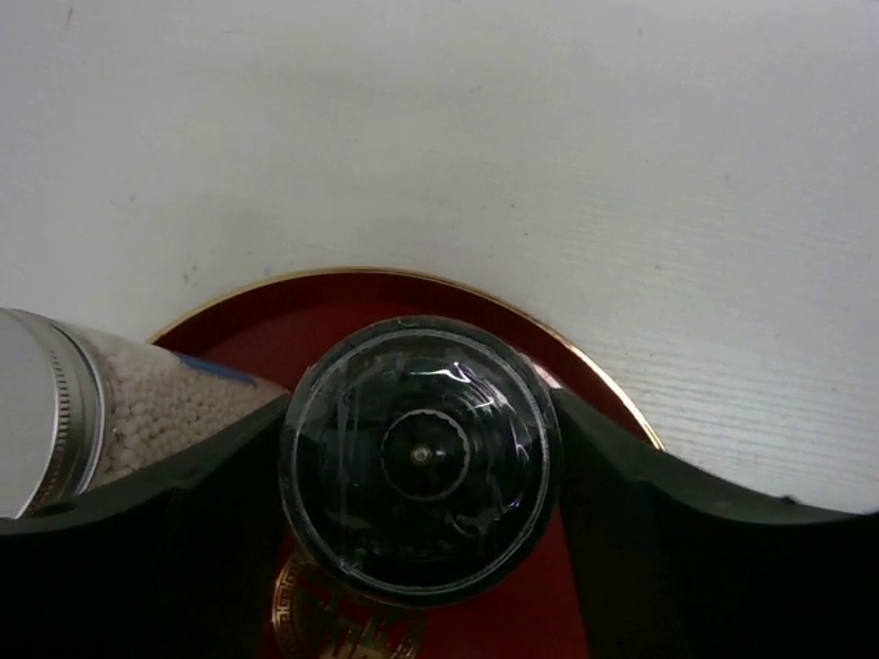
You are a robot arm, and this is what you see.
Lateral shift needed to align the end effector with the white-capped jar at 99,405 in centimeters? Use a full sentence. The lateral shift required before the jaws line up with the white-capped jar at 99,405 is 7.2 centimeters to the left.
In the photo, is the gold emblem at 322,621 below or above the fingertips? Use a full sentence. In the photo, the gold emblem at 322,621 is below the fingertips.
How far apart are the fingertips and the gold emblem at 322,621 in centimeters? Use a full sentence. The gold emblem at 322,621 is located 14.3 centimeters from the end effector's fingertips.
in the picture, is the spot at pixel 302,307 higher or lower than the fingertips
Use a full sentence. In the picture, the spot at pixel 302,307 appears higher than the fingertips.
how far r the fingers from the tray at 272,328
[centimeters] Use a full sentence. The tray at 272,328 lies roughly 14.1 centimeters from the fingertips.
